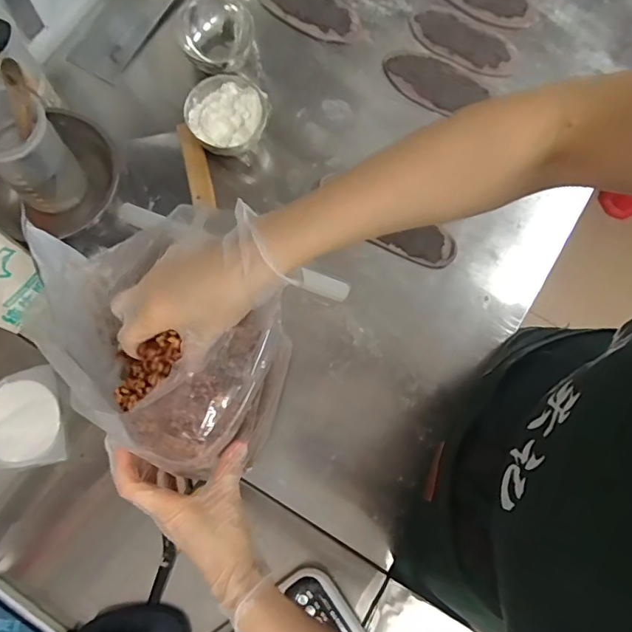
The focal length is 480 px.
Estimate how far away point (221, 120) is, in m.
0.66
